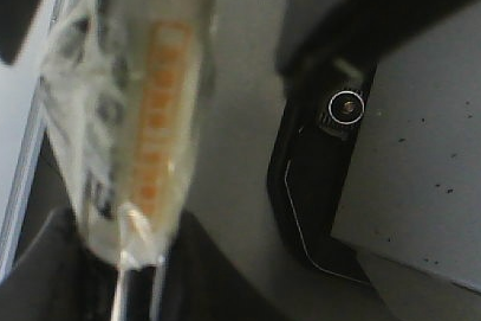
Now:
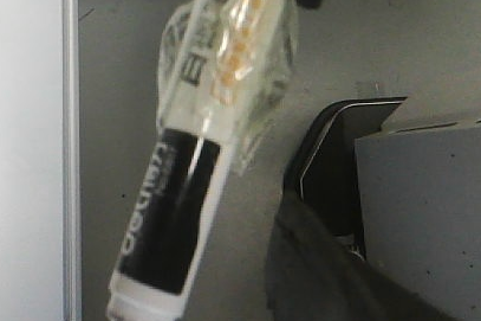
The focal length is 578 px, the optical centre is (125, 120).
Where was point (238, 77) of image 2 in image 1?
moved
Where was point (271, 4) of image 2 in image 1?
moved
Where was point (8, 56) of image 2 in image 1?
out of view
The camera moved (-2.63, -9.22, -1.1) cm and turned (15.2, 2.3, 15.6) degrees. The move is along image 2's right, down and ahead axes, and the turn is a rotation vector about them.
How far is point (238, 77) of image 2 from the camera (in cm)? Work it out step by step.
Same point in image 1: it moved, so can't triangulate
Depth ~ 10.8 cm
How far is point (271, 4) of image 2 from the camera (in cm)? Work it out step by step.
Same point in image 1: it moved, so can't triangulate
Depth ~ 11.0 cm
